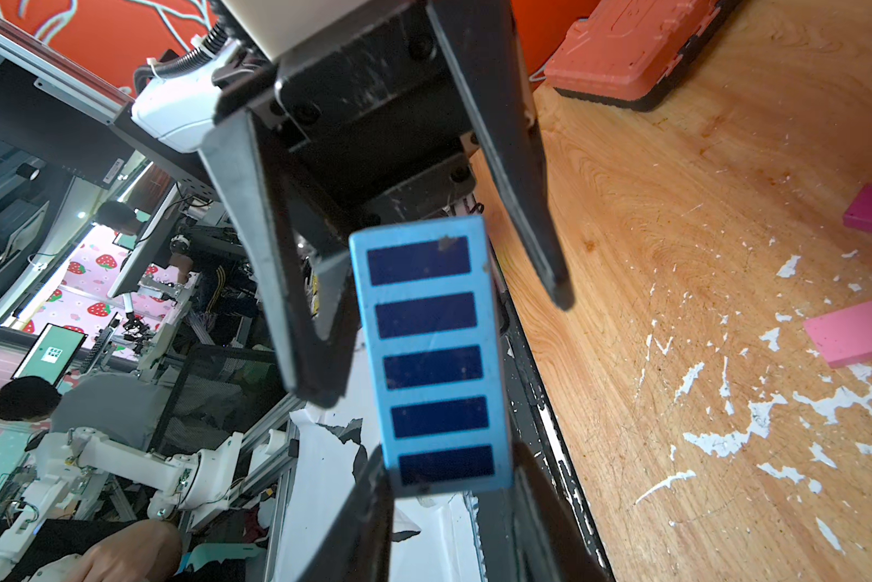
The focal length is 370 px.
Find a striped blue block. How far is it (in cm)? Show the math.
Location: (432, 354)
Opposite edges: (415, 223), (451, 491)
Size in the image = √((451 − 415)² + (491 − 223)²) = 270 px
Real size ≈ 5.8 cm
Distance from the camera = focal length × real size ÷ size in the image = 370 × 5.8 ÷ 270 = 7.9 cm
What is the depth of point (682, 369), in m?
0.304
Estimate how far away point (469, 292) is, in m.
0.081
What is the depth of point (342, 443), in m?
0.591
